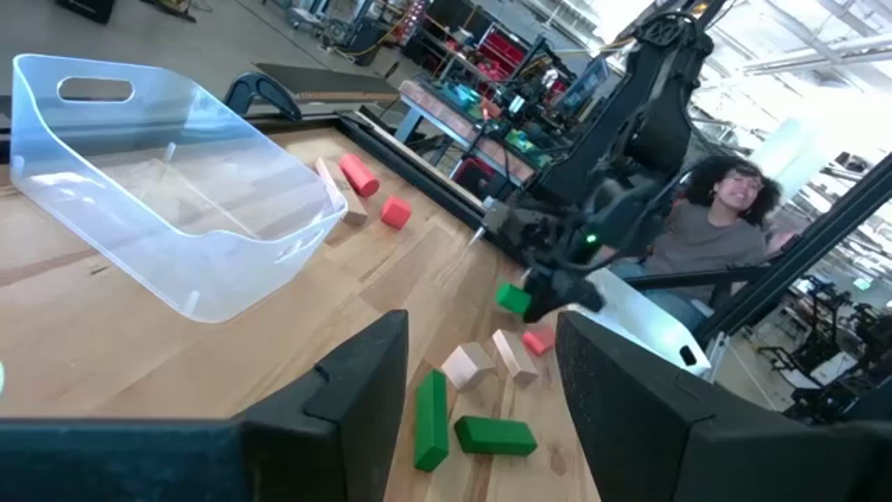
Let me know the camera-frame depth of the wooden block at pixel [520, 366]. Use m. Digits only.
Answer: 0.478
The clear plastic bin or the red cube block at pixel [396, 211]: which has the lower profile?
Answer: red cube block
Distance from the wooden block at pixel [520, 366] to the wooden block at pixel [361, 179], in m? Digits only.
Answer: 0.325
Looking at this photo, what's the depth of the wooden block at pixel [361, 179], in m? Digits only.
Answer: 0.615
